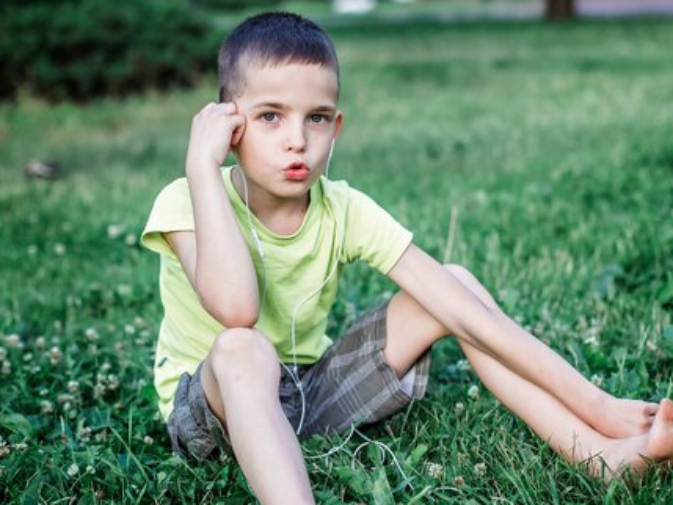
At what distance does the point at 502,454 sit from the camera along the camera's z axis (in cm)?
244

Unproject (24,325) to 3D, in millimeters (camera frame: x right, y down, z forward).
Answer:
(-1252, 293, 3667)

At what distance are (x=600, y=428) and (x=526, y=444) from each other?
0.21 meters

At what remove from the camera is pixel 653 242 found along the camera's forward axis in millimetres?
4116

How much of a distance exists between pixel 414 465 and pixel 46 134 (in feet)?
21.8

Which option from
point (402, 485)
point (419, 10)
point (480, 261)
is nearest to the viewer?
point (402, 485)

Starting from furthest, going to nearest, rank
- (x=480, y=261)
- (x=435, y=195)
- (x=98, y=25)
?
(x=98, y=25)
(x=435, y=195)
(x=480, y=261)

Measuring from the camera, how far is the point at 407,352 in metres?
2.61

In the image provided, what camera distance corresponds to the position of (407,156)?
6.68m

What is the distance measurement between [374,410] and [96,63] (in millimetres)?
8285

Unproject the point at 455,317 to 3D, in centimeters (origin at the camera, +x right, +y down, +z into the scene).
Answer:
(32, 18, 246)

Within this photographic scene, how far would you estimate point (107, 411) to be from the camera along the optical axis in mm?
2899

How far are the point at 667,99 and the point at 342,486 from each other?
6.67m

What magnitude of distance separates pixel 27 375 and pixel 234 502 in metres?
1.20

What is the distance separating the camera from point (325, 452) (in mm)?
2557

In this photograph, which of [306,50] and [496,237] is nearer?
[306,50]

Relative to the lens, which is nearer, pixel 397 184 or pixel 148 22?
pixel 397 184

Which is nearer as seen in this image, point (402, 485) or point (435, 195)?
point (402, 485)

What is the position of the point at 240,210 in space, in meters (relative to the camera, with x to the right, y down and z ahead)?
(-0.27, -0.12, 2.55)

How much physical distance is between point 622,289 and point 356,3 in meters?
32.2

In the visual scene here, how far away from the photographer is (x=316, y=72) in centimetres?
237

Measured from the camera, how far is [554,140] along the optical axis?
680 centimetres

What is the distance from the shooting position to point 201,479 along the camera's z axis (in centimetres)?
246
